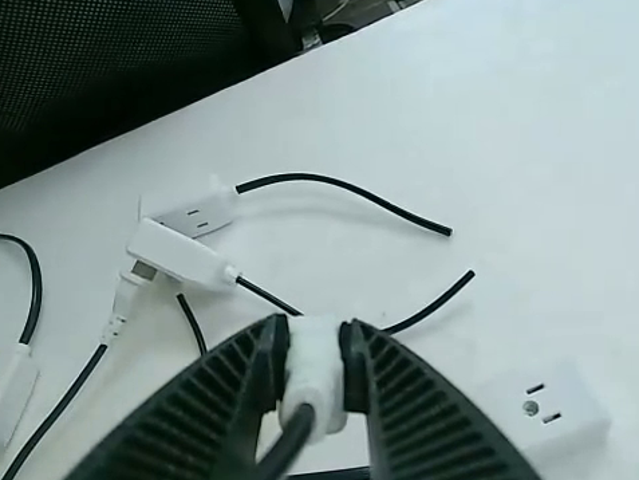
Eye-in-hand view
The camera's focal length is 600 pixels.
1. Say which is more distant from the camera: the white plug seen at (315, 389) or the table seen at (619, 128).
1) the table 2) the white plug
1
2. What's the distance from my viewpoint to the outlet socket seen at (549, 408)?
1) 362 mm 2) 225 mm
2
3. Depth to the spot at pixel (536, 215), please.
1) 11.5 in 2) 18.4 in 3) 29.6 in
1
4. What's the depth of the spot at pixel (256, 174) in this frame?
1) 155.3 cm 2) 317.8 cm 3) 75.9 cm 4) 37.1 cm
4
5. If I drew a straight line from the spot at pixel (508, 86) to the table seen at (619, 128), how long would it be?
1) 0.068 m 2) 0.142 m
1
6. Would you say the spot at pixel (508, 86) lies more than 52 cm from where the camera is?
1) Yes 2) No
2
